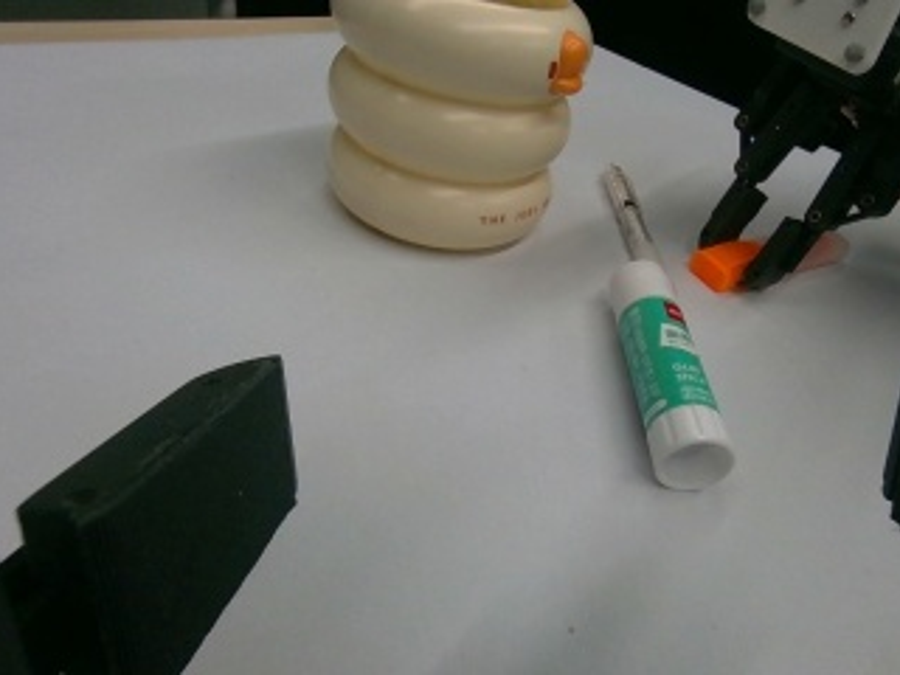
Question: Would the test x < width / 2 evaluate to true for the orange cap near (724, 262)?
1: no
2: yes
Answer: 1: no

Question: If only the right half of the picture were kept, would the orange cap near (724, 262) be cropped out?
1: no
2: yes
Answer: 1: no

